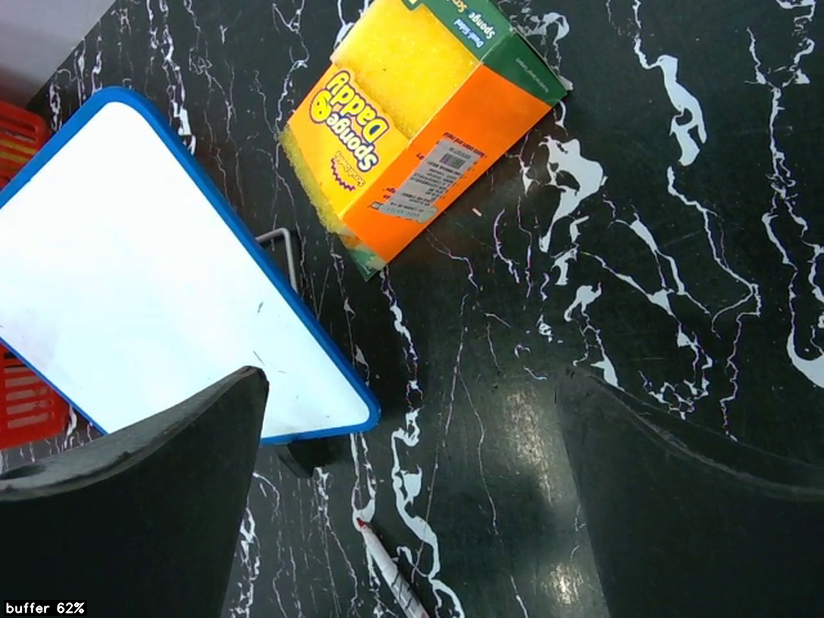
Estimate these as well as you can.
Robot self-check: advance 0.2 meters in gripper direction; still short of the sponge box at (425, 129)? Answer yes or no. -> No.
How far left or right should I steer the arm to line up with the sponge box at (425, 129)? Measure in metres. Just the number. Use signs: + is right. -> 0.006
